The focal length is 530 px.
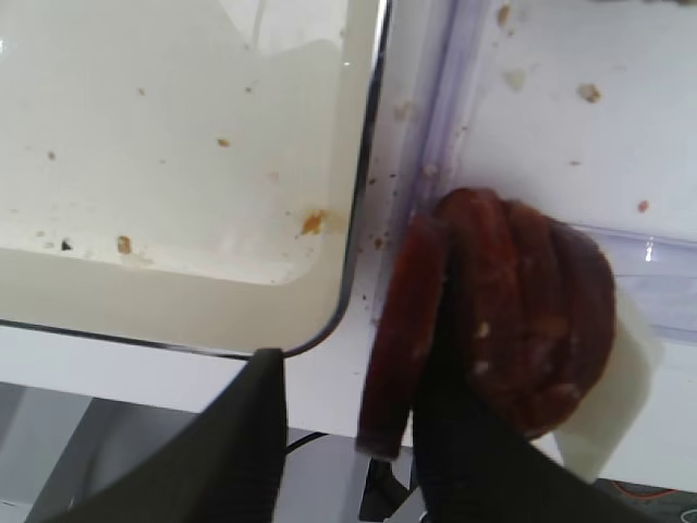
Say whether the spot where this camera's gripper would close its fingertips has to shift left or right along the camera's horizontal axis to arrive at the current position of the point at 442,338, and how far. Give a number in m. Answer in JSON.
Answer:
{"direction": "right", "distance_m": 0.019}

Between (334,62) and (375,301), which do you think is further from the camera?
(375,301)

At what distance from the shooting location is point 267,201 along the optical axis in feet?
0.52

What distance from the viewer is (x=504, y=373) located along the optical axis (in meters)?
0.10

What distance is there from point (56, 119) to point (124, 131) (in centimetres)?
1.9

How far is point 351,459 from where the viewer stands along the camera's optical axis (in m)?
0.42

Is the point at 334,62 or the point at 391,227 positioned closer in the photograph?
the point at 334,62

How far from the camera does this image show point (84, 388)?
0.704ft

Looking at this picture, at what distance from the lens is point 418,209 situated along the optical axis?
6.17 inches

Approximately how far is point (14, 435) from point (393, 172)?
1.371 ft

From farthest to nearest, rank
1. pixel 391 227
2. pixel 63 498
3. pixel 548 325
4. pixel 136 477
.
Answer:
pixel 63 498 → pixel 391 227 → pixel 548 325 → pixel 136 477

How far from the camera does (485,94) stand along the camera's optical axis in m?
0.14

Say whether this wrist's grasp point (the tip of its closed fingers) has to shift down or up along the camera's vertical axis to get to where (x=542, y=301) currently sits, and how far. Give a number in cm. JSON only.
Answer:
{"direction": "up", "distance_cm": 2.2}

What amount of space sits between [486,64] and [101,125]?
0.347 feet

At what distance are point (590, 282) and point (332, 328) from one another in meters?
0.07

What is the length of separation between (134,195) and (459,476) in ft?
0.41

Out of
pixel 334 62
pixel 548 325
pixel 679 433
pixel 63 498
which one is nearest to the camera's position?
pixel 548 325

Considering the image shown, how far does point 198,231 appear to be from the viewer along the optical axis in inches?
6.56

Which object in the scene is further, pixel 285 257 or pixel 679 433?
pixel 679 433

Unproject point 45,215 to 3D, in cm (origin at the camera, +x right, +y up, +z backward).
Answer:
(-9.6, 0.9, -16.8)

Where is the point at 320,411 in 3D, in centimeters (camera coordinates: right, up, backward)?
(-1.2, -6.5, -20.9)

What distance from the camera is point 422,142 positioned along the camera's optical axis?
147 mm

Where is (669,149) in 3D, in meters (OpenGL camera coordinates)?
(0.084, 0.025, -0.142)

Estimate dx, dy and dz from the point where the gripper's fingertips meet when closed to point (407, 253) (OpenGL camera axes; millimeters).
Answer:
(11, 31, 13)

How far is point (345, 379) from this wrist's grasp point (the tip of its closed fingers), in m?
0.08

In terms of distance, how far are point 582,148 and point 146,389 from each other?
0.586 ft

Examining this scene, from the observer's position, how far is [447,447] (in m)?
0.09
